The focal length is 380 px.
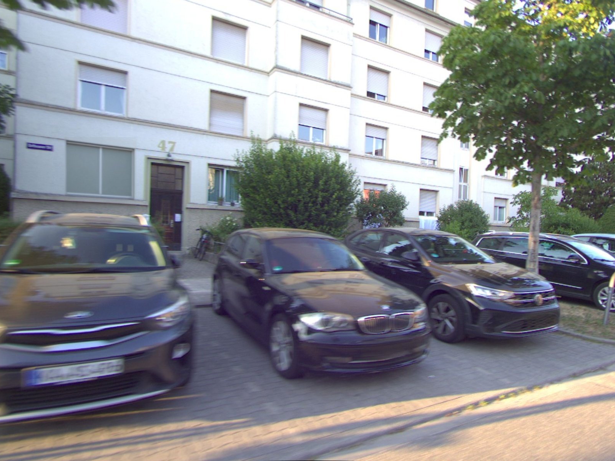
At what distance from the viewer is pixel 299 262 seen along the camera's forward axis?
19.1 ft

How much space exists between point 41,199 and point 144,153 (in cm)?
380

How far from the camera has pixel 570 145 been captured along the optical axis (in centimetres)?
732

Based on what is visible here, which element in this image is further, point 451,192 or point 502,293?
point 451,192

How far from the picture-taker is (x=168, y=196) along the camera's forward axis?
15.8m

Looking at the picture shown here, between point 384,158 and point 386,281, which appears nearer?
point 386,281

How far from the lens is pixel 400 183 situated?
2156 centimetres

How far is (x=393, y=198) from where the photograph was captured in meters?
18.1

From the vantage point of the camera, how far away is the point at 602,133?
7042 millimetres

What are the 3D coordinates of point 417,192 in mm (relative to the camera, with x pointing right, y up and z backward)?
(6576, 2187, -22481)

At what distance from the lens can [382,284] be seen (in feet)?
13.2

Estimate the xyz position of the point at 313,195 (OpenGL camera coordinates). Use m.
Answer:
(0.19, 1.18, -13.25)

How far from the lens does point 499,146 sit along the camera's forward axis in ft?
26.0

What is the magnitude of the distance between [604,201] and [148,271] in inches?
1244

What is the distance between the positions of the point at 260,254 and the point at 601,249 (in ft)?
27.7

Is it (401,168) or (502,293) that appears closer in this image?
(502,293)

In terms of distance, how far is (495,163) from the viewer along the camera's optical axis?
8.92 meters

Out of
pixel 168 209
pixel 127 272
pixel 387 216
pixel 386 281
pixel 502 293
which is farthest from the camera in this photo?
pixel 387 216

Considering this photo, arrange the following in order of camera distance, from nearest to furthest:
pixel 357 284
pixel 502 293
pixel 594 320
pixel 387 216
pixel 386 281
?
pixel 357 284 < pixel 386 281 < pixel 502 293 < pixel 594 320 < pixel 387 216

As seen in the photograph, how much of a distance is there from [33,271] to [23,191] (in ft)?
40.4

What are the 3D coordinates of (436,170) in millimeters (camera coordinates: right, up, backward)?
(7880, 3487, -22938)

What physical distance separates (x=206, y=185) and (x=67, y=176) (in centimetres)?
510

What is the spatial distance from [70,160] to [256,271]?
40.6 feet
